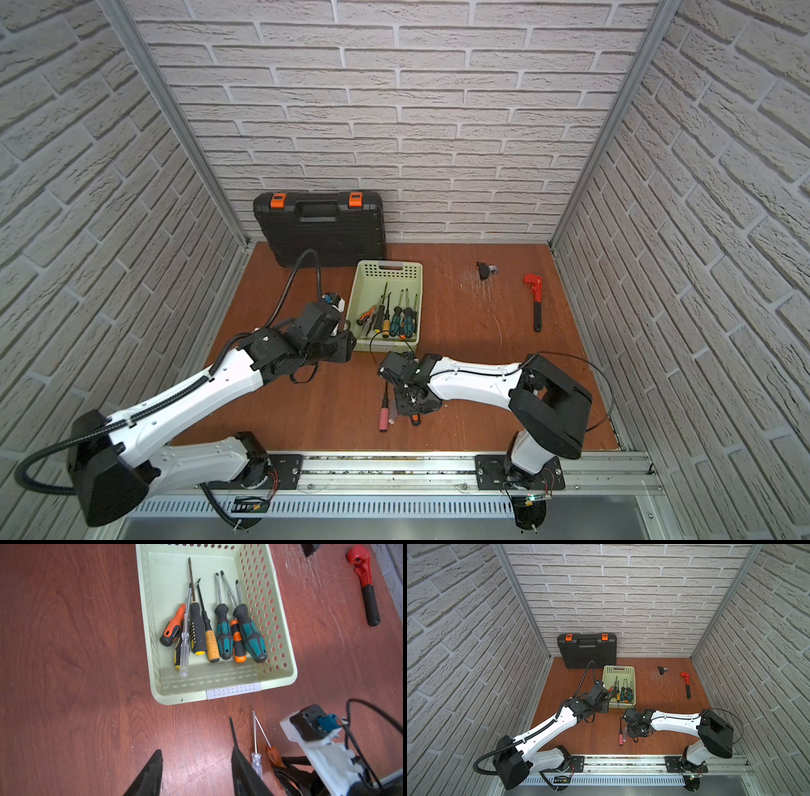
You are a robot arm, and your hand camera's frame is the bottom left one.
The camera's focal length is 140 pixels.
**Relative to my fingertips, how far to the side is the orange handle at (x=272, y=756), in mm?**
right: 134 millimetres

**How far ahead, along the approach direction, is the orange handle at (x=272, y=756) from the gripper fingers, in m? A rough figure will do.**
0.10 metres

